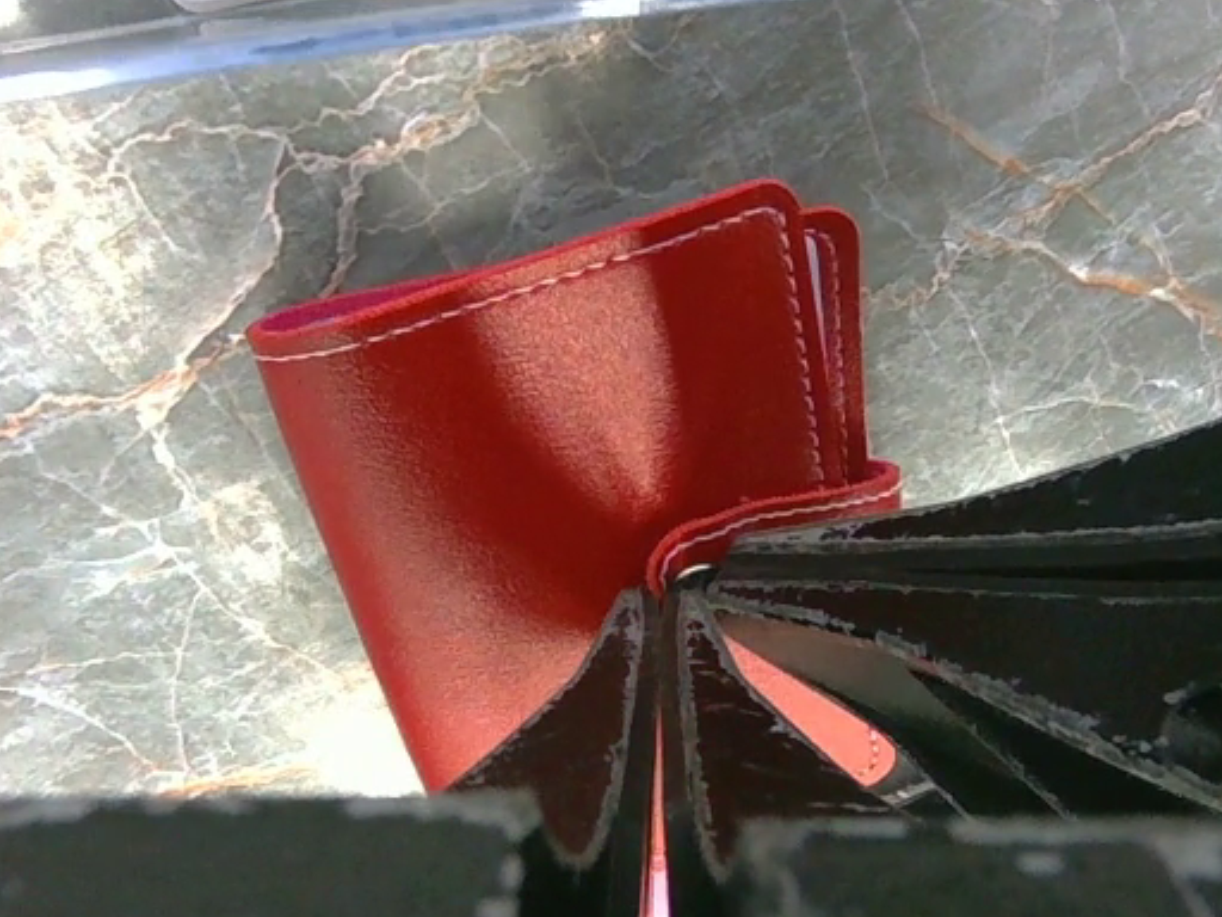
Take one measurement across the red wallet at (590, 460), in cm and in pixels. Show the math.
Real size ≈ 7.9 cm
Opposite edges: (333, 560), (861, 355)
Size in the image = sqrt((861 - 333)^2 + (560 - 355)^2) = 566 px
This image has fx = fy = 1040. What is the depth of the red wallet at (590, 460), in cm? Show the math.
Depth = focal length * real size / size in the image = 1040 * 7.9 / 566 = 14.5 cm
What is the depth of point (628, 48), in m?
0.130
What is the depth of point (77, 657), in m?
0.145
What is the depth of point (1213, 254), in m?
0.171
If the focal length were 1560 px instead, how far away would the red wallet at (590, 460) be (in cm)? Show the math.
Depth = focal length * real size / size in the image = 1560 * 7.9 / 566 = 21.8 cm
